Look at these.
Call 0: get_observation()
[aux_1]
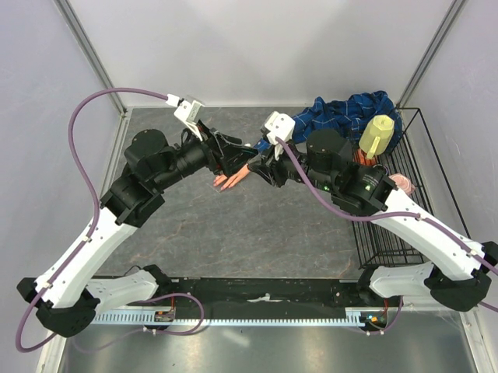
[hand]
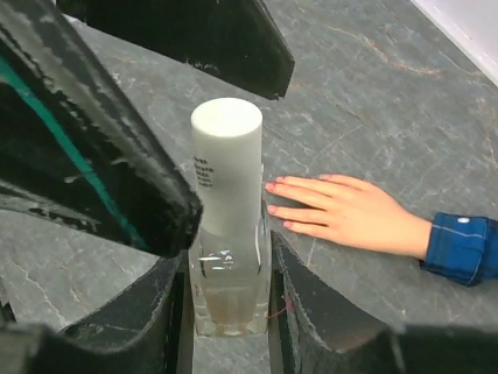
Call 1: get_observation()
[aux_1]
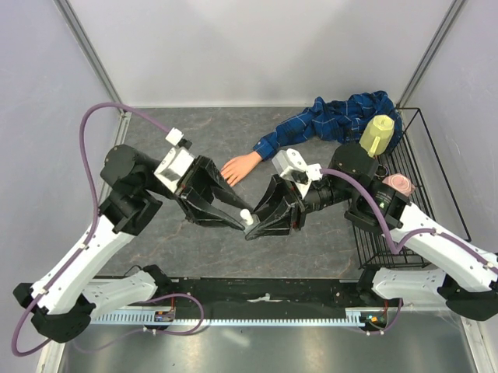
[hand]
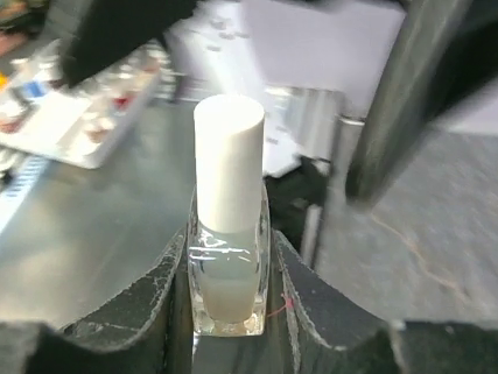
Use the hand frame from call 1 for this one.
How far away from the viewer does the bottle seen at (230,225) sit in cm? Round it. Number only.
11
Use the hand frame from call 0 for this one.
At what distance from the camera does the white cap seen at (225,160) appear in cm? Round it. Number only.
10
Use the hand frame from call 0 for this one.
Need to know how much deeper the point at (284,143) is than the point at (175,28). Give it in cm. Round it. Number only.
47
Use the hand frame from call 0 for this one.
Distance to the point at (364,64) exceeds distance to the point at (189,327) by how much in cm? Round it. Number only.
58
